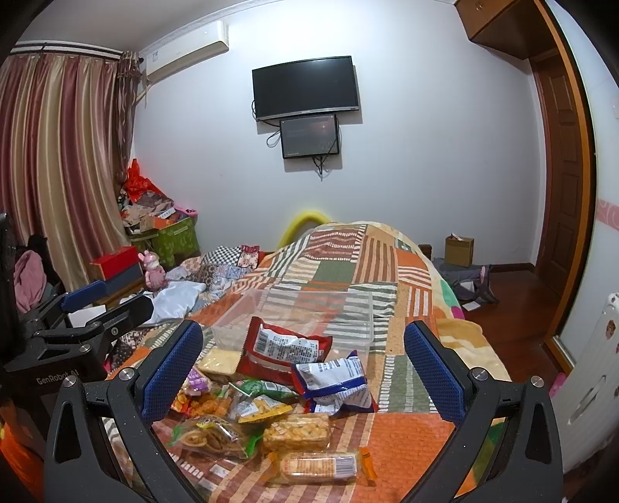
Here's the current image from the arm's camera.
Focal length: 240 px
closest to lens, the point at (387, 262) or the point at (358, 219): the point at (387, 262)
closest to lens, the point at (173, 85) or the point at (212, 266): the point at (212, 266)
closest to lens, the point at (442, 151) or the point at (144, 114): the point at (442, 151)
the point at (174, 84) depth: 150 centimeters
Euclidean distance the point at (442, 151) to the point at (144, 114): 263 centimeters
